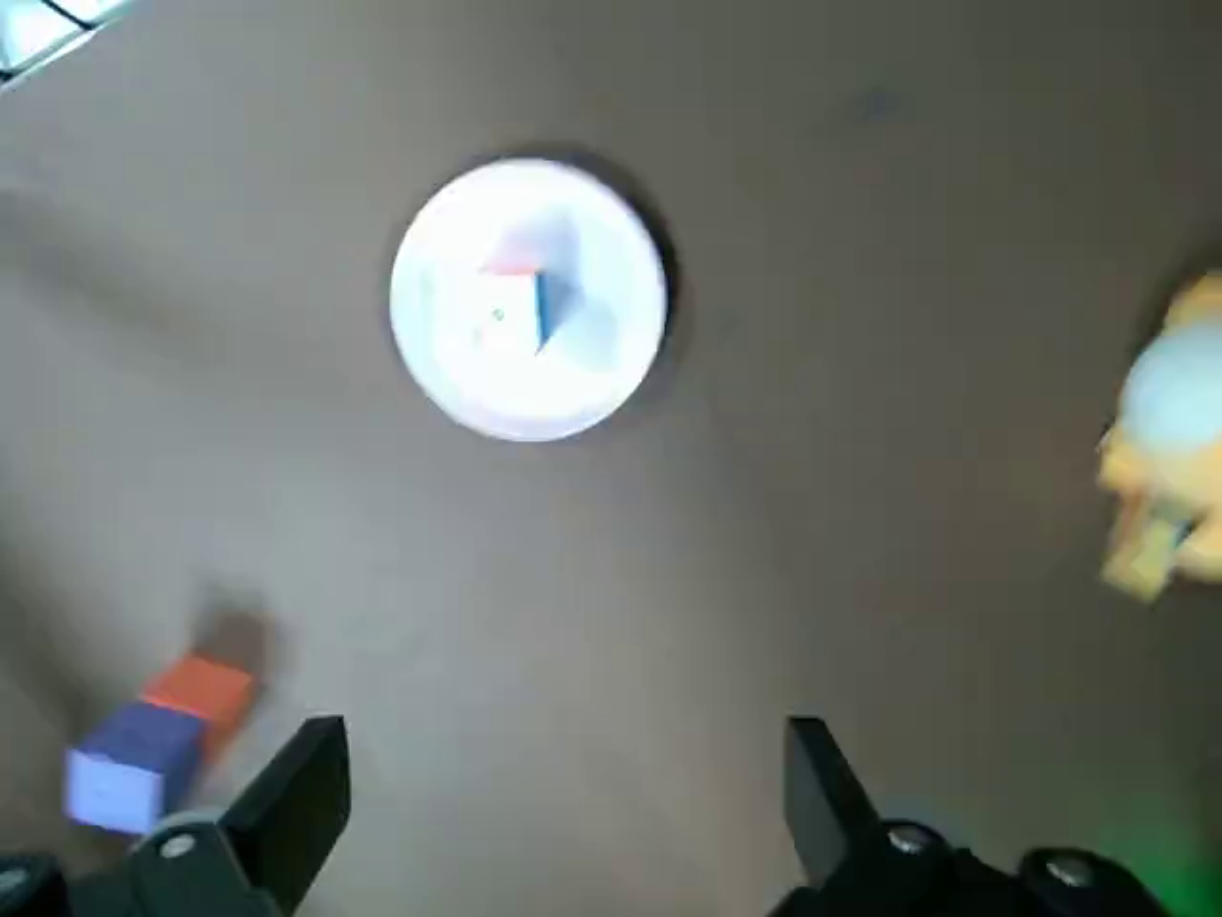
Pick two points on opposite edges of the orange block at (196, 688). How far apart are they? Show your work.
Real size ≈ 7.1 cm
Edge pixels: (173, 667), (238, 726)
Apparent size = √((238 − 173)² + (726 − 667)²) = 88 px
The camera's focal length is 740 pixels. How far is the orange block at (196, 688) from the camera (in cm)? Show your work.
Distance = focal length × real size / apparent size = 740 × 7.1 / 88 = 59.7 cm
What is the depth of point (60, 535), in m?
0.591
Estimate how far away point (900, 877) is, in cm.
8.7
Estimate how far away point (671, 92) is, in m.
0.472
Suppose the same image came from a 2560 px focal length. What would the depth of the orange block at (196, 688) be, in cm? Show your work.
Distance = focal length × real size / apparent size = 2560 × 7.1 / 88 = 206.5 cm
